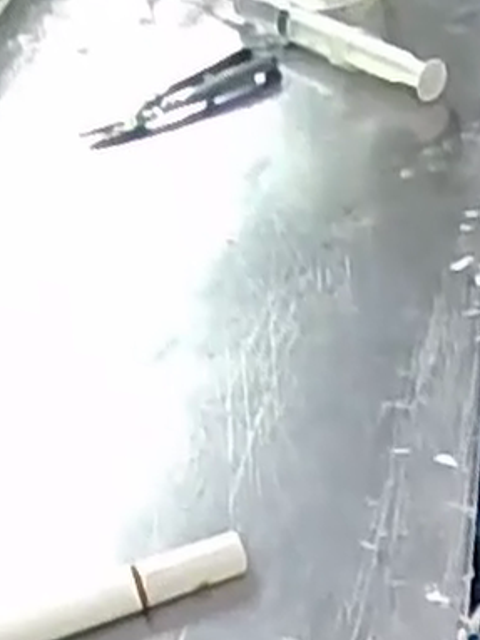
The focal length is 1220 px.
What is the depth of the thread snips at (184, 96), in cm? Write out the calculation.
Opposite edges: (93, 149), (276, 54)
True span ≈ 8.8 cm
Apparent span = √((276 - 93)² + (149 - 54)²) = 206 px
Distance from the camera = focal length × true span / apparent span = 1220 × 8.8 / 206 = 52.1 cm
